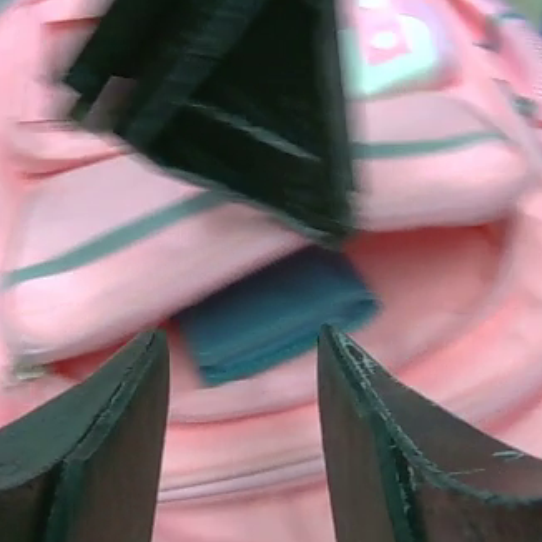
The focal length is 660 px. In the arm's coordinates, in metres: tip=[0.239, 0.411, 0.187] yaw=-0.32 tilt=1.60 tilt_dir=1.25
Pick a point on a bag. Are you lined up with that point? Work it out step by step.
Bag: at (250, 521)
Spot straight below the gripper: (306, 520)
Gap right in the picture ≈ -0.020 m
Gap up in the picture ≈ 0.001 m
Picture right, in the arm's axes = (cos(yaw), sin(yaw)) = (cos(-0.32), sin(-0.32)) = (0.949, -0.315)
Picture up, in the arm's axes = (-sin(yaw), cos(yaw)) = (0.315, 0.949)
Move = gap right × picture right + gap up × picture up = -0.020 × (0.949, -0.315) + 0.001 × (0.315, 0.949) = (-0.019, 0.007) m
New position = tip + move = (0.239, 0.411) + (-0.019, 0.007) = (0.220, 0.418) m
Distance to move = √((-0.019)² + 0.007²) = 0.02025 m
Lined up (within 0.02 m)? 0.02025 ≥ 0.02, so no
